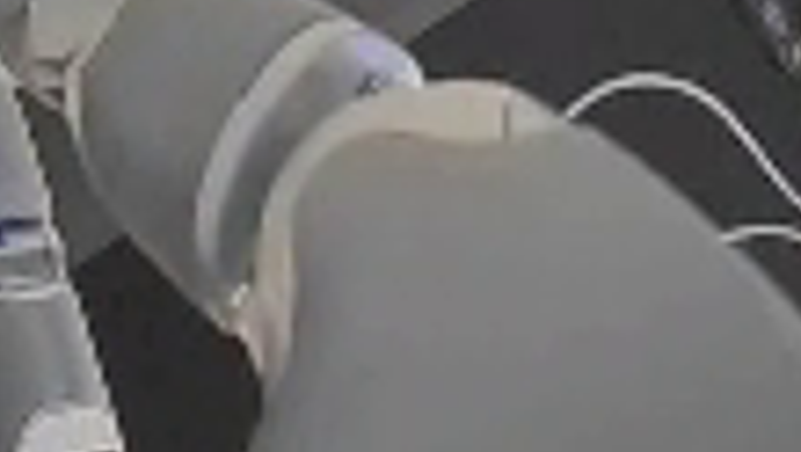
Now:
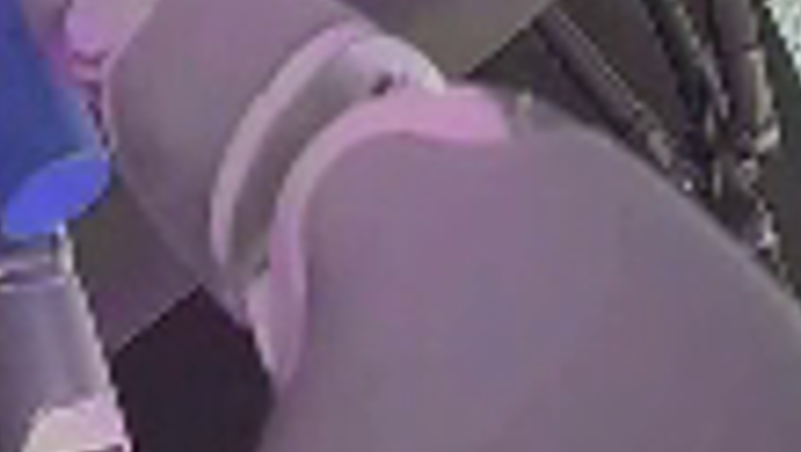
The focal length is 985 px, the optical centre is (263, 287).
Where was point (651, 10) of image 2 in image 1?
out of view
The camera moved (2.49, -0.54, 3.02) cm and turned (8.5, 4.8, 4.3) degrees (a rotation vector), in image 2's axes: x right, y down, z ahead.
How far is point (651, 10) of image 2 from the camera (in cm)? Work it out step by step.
Same point in image 1: out of view, so can't triangulate
Estimated depth: about 70.3 cm
